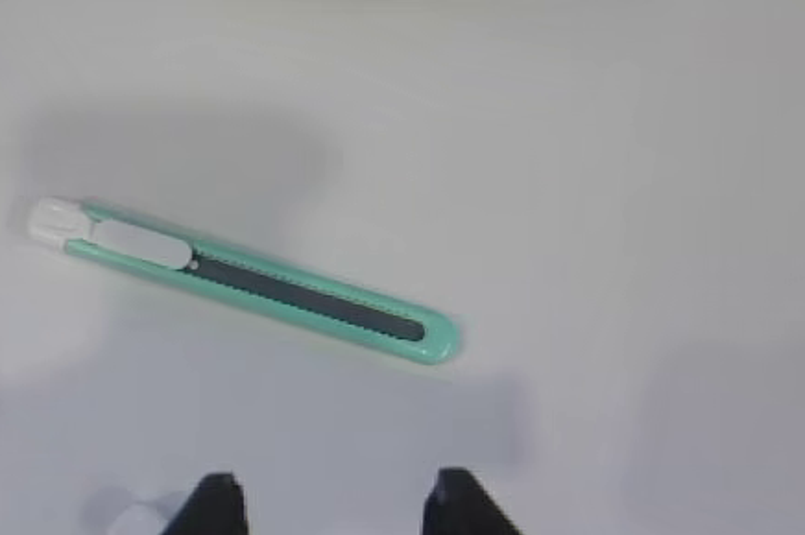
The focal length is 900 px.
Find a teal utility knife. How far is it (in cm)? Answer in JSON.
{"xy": [139, 246], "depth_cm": 26.1}
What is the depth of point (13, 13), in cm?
29.6
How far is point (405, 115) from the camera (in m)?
0.287
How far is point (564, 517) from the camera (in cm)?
25.1
